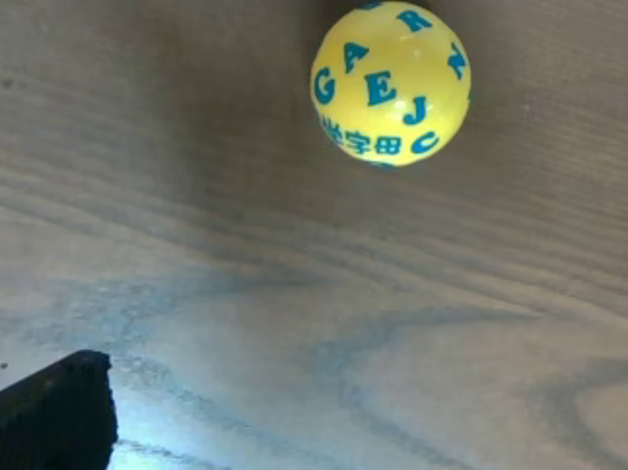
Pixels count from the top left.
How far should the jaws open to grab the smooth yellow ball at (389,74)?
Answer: Approximately 6.1 cm.
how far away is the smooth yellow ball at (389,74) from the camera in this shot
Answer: Approximately 23.0 cm.
